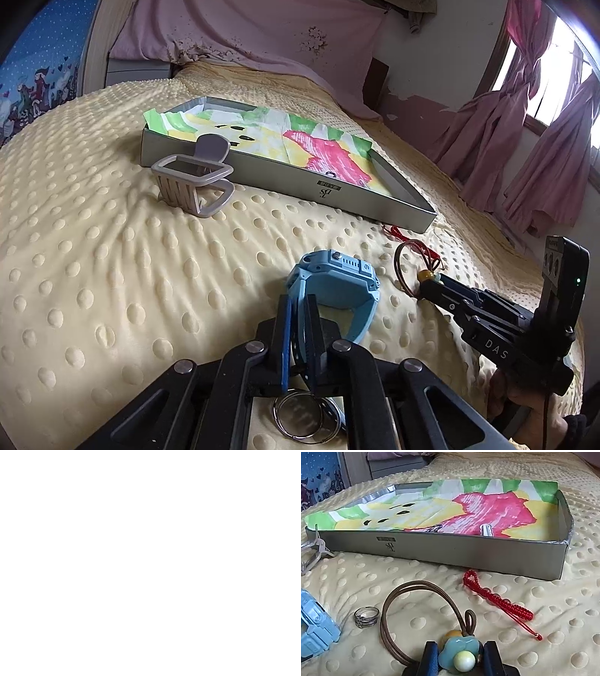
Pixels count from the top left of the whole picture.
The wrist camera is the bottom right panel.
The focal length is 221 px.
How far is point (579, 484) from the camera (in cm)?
45.3
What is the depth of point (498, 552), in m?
0.169
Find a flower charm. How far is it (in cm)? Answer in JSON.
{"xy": [456, 655], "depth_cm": 10.9}
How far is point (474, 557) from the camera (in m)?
0.182
